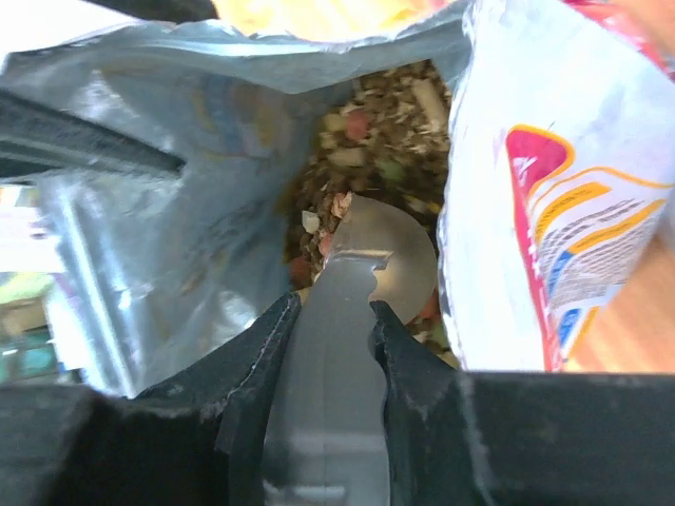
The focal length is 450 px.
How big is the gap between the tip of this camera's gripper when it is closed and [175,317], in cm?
8.9

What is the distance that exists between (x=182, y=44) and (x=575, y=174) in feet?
0.388

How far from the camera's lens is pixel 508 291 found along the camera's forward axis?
0.328 ft

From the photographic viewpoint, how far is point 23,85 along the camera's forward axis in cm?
12.2

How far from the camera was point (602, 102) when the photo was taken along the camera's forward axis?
11.5 centimetres

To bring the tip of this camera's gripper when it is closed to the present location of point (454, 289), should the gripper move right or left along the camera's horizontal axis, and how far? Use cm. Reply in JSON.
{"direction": "right", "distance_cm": 2.4}

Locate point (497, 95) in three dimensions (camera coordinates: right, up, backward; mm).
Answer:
(35, 34, -97)

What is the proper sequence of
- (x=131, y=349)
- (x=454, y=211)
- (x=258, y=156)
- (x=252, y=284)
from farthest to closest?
(x=252, y=284)
(x=258, y=156)
(x=131, y=349)
(x=454, y=211)

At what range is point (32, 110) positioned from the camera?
95mm

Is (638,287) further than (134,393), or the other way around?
(638,287)

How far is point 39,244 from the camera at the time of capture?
0.396 metres

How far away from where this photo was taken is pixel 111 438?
0.043m

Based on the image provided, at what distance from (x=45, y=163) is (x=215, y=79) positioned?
87 mm

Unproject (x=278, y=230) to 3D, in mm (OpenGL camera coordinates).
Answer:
(-40, 16, -314)

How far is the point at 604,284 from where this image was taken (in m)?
0.214

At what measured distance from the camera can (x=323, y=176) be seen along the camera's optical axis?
0.304 meters

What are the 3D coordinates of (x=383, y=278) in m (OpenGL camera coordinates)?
(0.018, -0.010, -0.174)

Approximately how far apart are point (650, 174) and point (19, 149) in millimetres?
173

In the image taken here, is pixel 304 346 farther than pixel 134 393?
No

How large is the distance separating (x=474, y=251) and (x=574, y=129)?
0.186ft

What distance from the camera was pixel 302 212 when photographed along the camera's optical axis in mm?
321

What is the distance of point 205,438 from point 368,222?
143 millimetres

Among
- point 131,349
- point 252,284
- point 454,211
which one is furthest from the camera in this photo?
point 252,284

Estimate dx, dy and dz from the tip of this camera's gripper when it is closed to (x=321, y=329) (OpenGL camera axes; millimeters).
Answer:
(-4, -3, 28)

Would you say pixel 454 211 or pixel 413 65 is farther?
pixel 413 65

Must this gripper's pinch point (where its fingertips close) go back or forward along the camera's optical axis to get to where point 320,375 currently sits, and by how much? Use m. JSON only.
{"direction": "back", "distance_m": 0.048}

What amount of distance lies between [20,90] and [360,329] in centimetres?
11.1
